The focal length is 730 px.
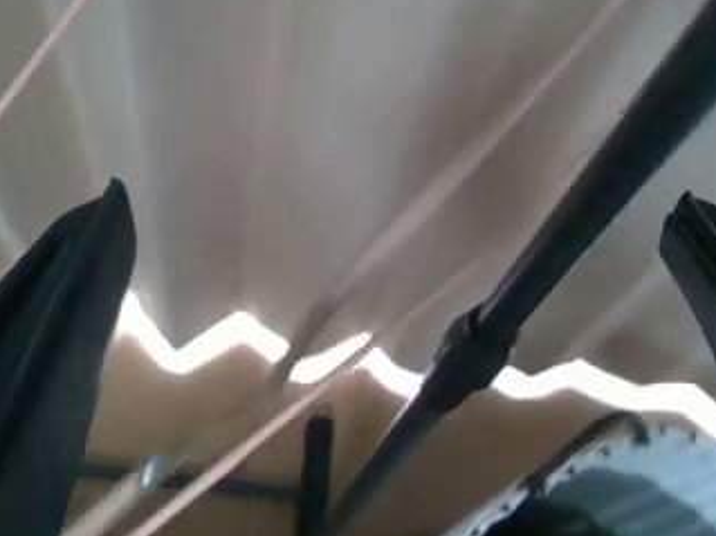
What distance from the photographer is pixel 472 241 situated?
90.7 centimetres

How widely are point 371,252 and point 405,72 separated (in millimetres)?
296

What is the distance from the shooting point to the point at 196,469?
1.045 metres

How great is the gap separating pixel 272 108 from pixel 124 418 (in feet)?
1.844

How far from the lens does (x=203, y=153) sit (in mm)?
760

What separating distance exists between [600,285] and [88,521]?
73.7 cm

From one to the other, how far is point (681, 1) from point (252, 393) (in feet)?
2.490

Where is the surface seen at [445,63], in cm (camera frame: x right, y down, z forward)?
(7.8, -18.1, 64.6)

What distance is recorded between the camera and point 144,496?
1012mm

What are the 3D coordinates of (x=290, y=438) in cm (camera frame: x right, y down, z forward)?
(-9.7, 24.7, 107.0)

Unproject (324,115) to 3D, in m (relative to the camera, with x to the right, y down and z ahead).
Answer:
(-0.032, -0.147, 0.705)

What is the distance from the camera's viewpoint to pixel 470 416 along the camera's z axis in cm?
110.7

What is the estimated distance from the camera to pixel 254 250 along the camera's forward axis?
3.102 feet

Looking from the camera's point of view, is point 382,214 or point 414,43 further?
point 382,214

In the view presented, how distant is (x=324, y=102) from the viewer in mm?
688

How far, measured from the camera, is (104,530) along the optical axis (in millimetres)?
977

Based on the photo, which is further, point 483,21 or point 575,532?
point 575,532

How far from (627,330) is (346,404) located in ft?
1.360

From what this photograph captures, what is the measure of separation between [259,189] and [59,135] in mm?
215

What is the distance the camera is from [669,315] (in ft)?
3.196
